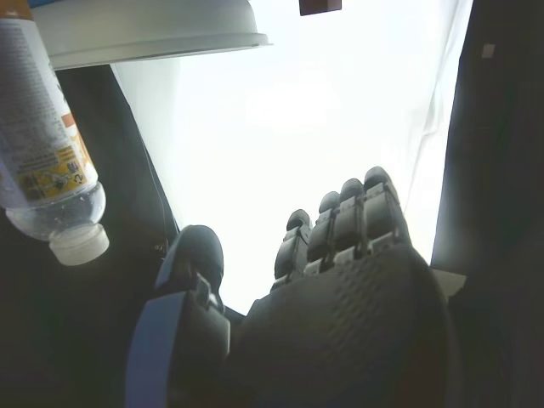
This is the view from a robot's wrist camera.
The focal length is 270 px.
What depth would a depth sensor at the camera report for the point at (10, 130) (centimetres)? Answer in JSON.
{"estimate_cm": 15.8}
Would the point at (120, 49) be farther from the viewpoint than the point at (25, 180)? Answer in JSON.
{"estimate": true}
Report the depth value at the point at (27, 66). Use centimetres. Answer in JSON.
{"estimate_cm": 15.7}
